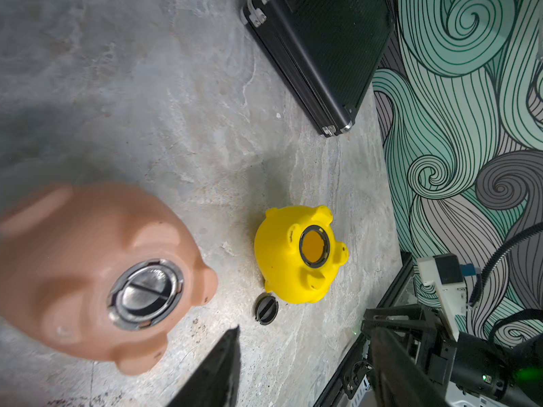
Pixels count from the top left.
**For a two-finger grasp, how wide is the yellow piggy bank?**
11.6 cm.

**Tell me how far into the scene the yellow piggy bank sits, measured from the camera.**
25.5 cm.

